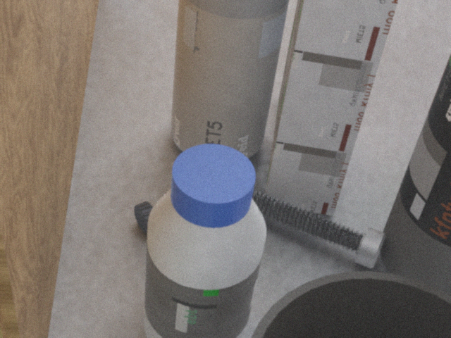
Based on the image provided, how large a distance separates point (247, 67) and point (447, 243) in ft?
0.404

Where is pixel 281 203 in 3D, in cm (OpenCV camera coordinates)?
(2.8, 1.7, 37.1)

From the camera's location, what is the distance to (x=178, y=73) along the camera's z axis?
37.6 centimetres

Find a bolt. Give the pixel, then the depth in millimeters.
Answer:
(322,228), 364 millimeters

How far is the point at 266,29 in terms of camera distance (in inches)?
13.56

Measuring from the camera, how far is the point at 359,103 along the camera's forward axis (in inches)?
13.11

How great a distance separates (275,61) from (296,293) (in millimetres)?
164

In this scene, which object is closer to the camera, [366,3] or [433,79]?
[366,3]

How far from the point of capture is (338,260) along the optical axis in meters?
0.366

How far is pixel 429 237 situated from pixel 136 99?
19.4 centimetres

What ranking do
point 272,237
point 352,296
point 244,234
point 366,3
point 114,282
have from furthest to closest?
1. point 272,237
2. point 114,282
3. point 366,3
4. point 244,234
5. point 352,296

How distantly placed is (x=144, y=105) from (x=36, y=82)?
0.173 m

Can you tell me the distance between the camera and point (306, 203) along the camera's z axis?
0.383m

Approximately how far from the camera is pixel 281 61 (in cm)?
47.9

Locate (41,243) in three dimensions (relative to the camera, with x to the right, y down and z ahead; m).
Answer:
(-0.072, 0.029, 0.291)

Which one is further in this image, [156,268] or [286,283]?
[286,283]

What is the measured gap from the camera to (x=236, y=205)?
259mm

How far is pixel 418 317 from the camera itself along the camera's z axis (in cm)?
25.1
